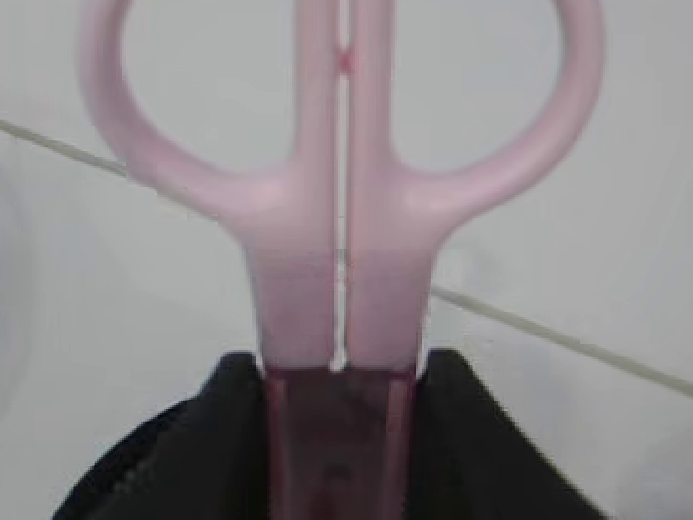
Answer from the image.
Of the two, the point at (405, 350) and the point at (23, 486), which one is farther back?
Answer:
point at (23, 486)
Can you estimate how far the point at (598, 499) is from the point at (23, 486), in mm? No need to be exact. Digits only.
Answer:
159
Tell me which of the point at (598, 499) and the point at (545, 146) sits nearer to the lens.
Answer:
point at (545, 146)
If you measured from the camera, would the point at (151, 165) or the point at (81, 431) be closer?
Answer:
point at (151, 165)
